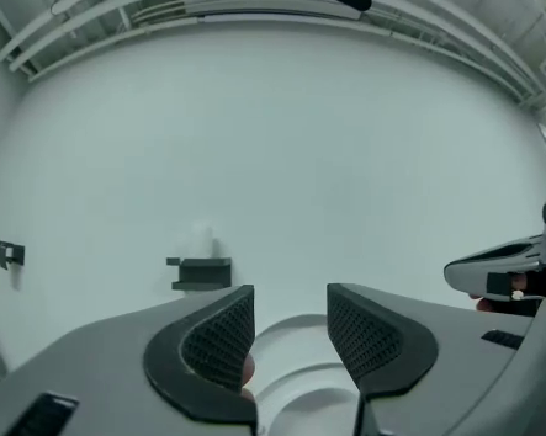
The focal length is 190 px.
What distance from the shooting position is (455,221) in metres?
0.601

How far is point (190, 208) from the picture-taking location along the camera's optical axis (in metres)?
0.566

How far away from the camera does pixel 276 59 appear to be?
2.407ft

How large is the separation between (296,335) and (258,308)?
0.183 m

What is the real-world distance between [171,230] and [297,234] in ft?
1.281

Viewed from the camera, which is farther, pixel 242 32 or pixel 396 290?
pixel 242 32

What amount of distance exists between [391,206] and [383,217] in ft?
0.190

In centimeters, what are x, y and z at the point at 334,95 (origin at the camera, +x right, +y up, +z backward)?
(27.5, 54.9, -69.9)

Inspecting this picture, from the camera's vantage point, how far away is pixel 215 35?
2.520 feet

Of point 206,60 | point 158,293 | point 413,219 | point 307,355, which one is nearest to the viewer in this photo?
point 307,355

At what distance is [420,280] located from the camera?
545 mm

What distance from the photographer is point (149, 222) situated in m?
0.549

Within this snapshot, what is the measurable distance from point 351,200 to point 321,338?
43.1 centimetres

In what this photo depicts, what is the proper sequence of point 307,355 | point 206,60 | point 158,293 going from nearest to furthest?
point 307,355
point 158,293
point 206,60

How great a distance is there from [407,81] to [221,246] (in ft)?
4.374

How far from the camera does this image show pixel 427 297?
1.748 feet

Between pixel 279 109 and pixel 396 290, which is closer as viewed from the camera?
pixel 396 290

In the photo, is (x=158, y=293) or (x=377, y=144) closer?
(x=158, y=293)

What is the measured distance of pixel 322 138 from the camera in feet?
2.112

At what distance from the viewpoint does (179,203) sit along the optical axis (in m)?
0.566

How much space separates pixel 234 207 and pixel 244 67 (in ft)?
2.269

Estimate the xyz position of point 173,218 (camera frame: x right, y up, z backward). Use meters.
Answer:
(-0.316, -0.007, -0.557)

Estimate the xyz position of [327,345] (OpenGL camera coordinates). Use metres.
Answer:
(0.112, -0.279, -0.358)
